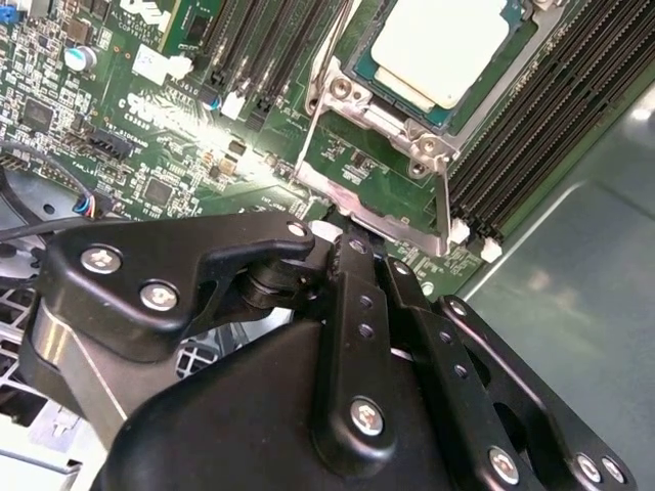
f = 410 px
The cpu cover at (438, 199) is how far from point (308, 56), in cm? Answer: I'd say 8.7 cm.
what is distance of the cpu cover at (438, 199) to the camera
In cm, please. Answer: Roughly 19.4 cm.
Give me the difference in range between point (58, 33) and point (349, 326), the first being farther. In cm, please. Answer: Point (58, 33) is 7.9 cm farther back.
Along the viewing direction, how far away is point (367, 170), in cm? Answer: Roughly 19.1 cm.
